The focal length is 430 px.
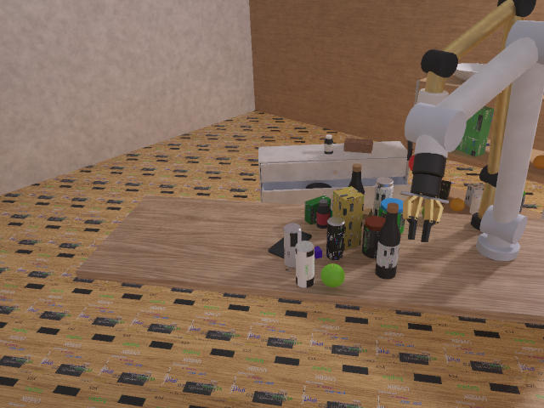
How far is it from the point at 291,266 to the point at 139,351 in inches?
38.12

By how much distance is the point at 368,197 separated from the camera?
2236 millimetres

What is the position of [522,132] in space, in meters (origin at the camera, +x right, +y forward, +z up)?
(0.637, 1.099, 0.183)

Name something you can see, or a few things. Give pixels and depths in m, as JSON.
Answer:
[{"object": "bottle", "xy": [388, 245], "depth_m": 1.204}, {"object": "can", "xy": [335, 238], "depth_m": 1.304}]

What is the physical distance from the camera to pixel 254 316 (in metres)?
2.05

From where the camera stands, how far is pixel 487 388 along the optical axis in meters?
1.66

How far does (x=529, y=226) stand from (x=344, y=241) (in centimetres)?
65.7

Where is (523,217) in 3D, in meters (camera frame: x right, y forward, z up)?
(0.735, 1.264, -0.039)

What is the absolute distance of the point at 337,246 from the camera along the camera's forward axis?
1317 mm

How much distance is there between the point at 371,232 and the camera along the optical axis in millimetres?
1304

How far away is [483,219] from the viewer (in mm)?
1315

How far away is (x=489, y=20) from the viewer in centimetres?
109.4

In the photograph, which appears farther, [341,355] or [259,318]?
[259,318]

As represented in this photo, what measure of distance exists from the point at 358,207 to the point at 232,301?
1047 mm

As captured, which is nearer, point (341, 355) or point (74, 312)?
point (341, 355)

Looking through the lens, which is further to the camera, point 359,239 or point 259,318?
point 259,318

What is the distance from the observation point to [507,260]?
1309mm

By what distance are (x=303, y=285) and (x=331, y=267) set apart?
93 millimetres
